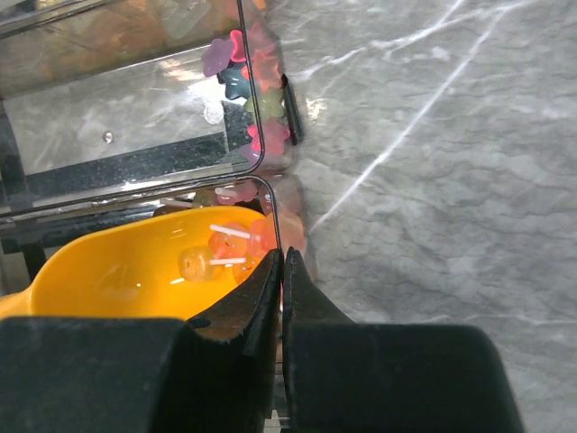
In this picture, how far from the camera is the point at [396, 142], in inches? 7.2 in
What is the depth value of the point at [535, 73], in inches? 6.5 in
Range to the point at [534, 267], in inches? 6.9 in
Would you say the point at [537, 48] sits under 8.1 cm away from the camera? nope
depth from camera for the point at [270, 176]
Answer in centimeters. 19.2 cm
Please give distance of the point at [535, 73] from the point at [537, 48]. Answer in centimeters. 1.1 cm
